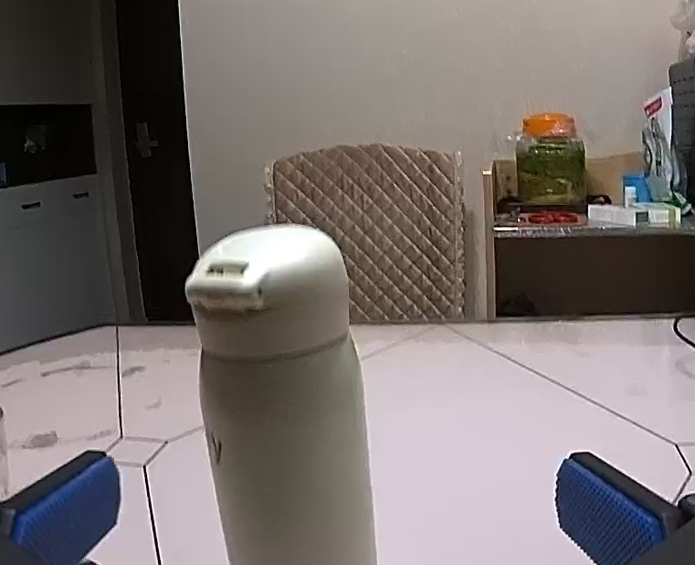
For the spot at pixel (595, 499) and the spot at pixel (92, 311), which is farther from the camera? spot at pixel (92, 311)
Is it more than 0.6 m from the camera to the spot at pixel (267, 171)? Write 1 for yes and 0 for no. 1
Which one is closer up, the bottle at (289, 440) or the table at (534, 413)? bottle
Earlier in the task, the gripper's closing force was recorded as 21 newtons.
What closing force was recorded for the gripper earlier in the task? 21 newtons
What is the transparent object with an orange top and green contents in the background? It is a large, clear jar.
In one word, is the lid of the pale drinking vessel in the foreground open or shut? Shut
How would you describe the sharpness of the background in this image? Somewhat soft and grainy
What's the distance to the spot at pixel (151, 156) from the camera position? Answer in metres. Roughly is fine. 3.3
